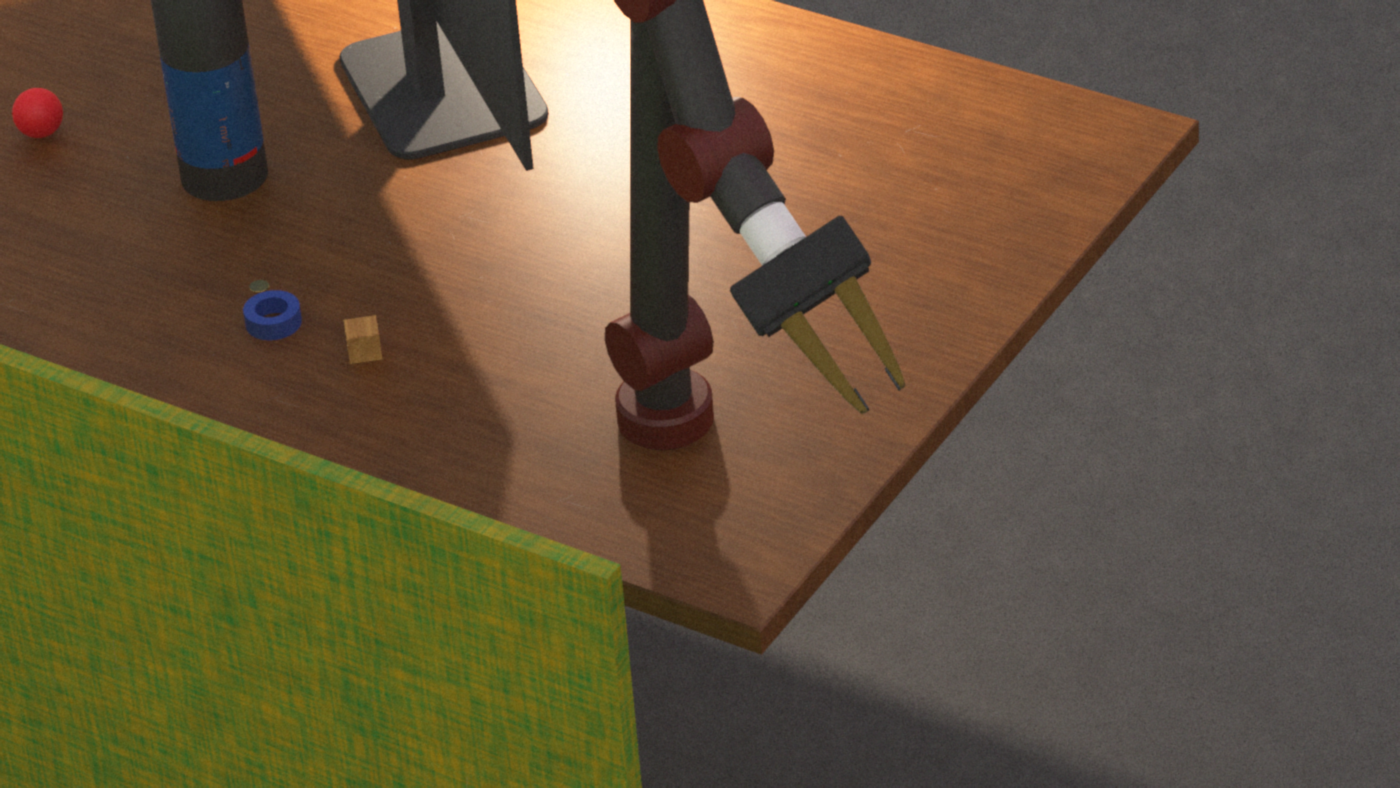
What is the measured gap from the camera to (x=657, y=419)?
12.660ft

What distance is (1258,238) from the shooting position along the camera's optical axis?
5.346 m

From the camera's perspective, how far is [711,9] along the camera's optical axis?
14.587 feet

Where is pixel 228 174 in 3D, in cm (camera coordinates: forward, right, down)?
(421.0, -46.8, -21.8)

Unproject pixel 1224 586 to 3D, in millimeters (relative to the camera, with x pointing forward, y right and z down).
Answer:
(4834, 598, 219)

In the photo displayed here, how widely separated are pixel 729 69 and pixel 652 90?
751mm

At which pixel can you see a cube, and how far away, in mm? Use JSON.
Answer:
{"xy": [363, 339], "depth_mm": 3992}

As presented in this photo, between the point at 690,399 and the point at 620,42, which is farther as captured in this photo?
the point at 620,42

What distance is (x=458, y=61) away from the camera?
4380 mm

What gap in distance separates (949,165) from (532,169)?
42.8 centimetres

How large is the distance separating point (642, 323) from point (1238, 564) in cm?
127.6

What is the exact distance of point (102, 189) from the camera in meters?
4.257

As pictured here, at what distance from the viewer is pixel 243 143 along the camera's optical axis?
4.199 m

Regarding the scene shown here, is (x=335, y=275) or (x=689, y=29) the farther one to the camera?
(x=335, y=275)

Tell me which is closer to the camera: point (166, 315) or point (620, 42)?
point (166, 315)

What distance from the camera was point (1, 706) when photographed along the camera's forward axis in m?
3.957

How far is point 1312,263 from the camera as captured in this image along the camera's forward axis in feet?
17.383

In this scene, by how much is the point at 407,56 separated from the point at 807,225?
485 mm
